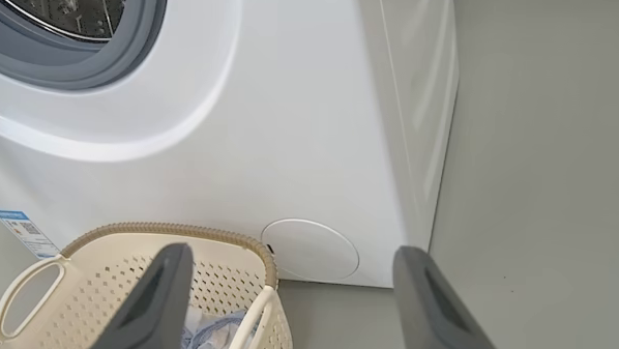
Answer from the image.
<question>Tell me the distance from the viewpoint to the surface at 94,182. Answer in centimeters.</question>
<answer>55.6 centimeters.</answer>
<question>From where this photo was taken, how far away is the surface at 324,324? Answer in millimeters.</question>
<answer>The camera is 554 millimeters from the surface at 324,324.</answer>
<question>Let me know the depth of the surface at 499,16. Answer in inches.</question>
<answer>Roughly 37.0 inches.</answer>
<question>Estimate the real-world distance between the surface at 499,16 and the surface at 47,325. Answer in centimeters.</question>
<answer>Around 86.8 centimeters, point to point.</answer>
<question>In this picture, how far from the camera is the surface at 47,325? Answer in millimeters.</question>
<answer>531 millimeters, roughly.</answer>
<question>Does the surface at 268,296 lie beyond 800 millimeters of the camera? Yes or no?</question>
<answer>no</answer>
